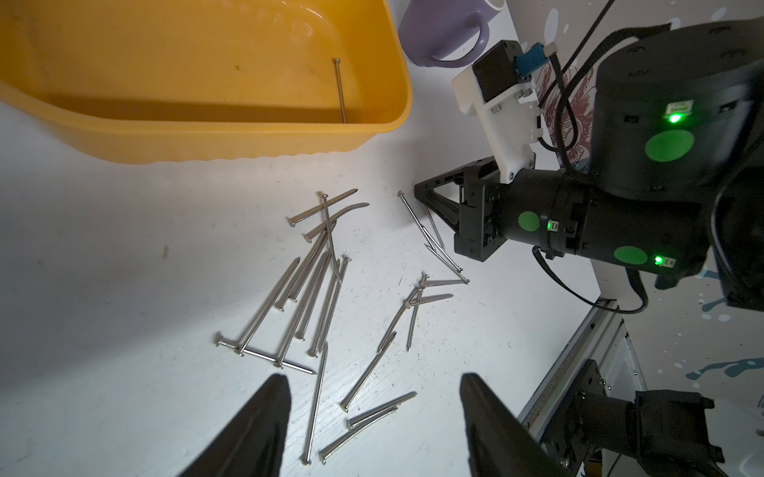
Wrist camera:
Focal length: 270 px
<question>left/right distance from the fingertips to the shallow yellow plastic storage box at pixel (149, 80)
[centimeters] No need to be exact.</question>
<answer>15 cm to the left, approximately.</answer>
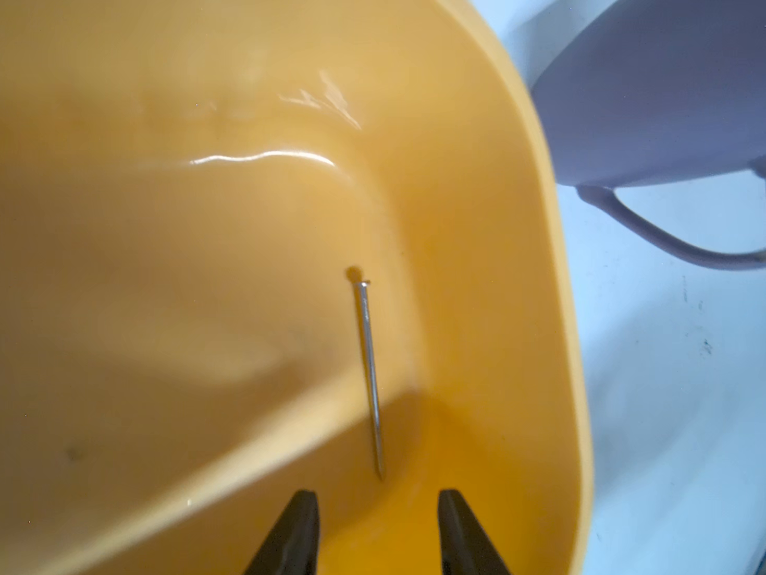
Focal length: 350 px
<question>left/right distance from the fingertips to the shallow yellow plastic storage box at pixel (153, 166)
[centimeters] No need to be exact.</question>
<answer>6 cm to the left, approximately.</answer>
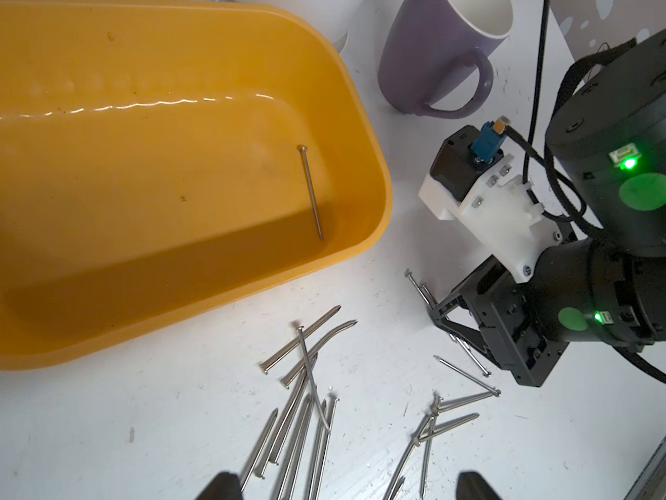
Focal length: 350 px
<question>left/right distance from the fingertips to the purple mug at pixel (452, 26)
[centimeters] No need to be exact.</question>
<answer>7 cm to the right, approximately.</answer>
